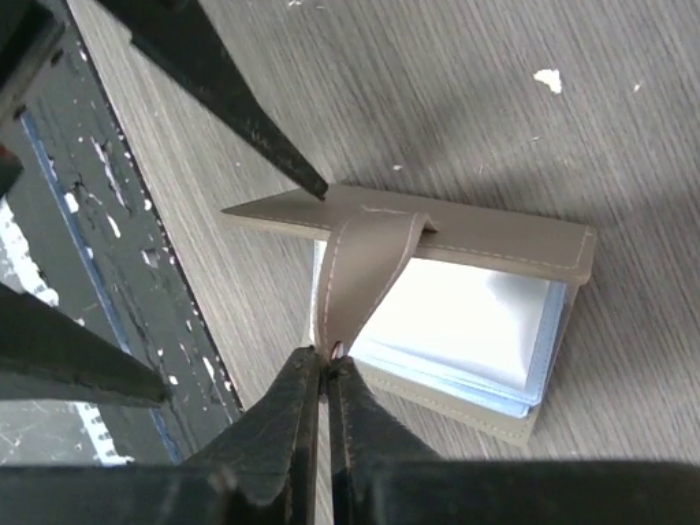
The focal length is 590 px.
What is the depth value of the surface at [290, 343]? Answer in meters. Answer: Somewhere near 0.276 meters.
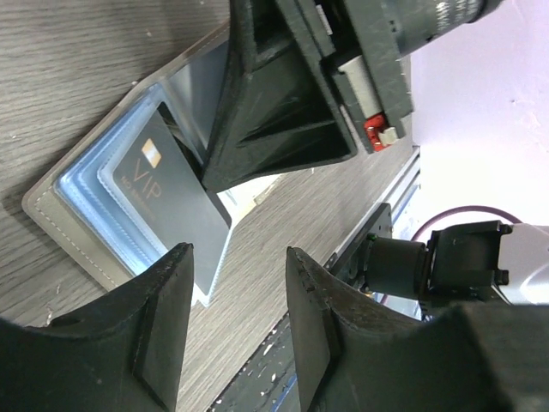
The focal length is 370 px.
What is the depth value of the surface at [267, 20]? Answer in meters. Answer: Somewhere near 0.126 meters.
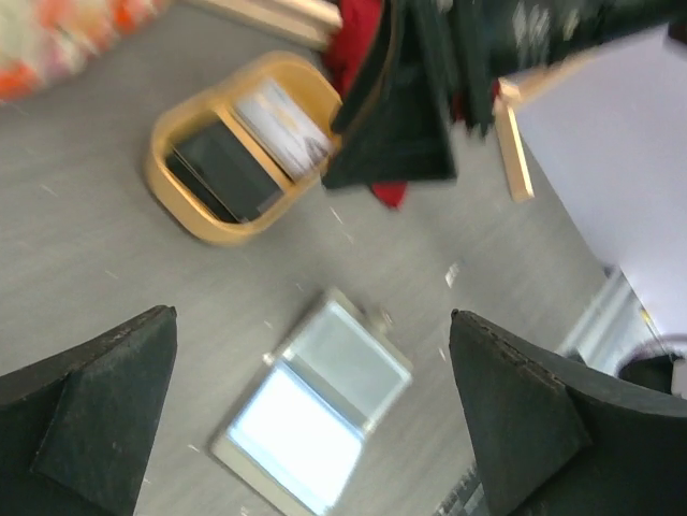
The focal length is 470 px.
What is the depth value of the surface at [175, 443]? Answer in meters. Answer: Somewhere near 0.300 meters.
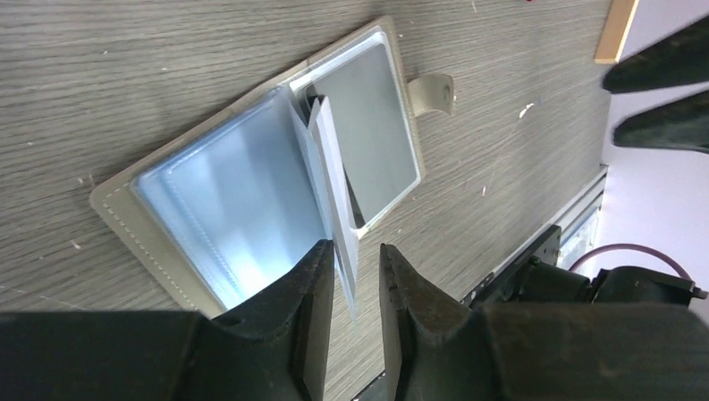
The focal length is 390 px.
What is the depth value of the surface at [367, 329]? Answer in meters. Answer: Somewhere near 0.258 meters.
